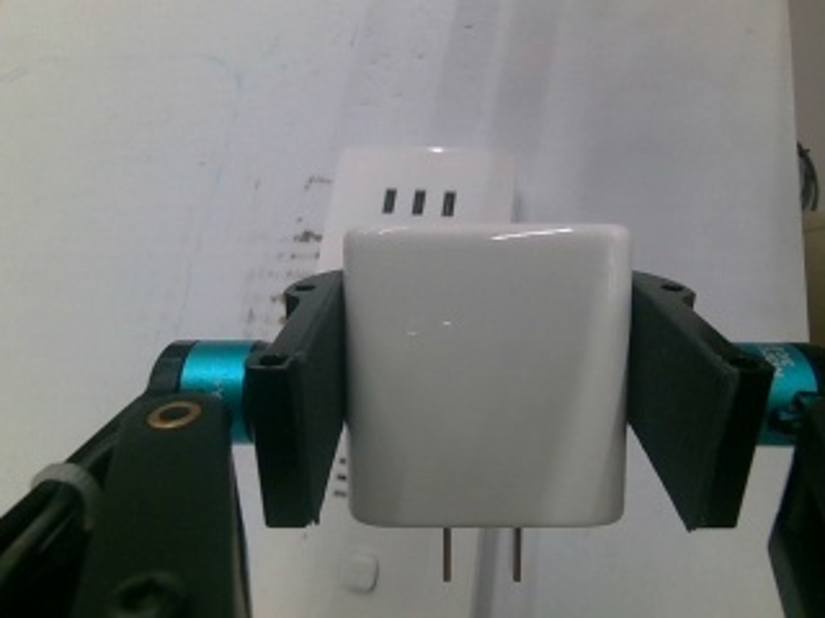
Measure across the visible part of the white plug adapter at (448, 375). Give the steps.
Physical size ~ 4.5 cm
Edge pixels: (349, 375), (622, 375)
Size in the image = 622 - 349 = 273 px
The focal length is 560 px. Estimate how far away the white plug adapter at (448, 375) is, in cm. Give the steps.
Depth = focal length * physical size / size in the image = 560 * 4.5 / 273 = 9.2 cm
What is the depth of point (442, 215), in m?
0.254
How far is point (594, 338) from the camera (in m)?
0.088
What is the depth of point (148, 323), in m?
0.293
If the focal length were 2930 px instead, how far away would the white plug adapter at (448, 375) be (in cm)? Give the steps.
Depth = focal length * physical size / size in the image = 2930 * 4.5 / 273 = 48.3 cm
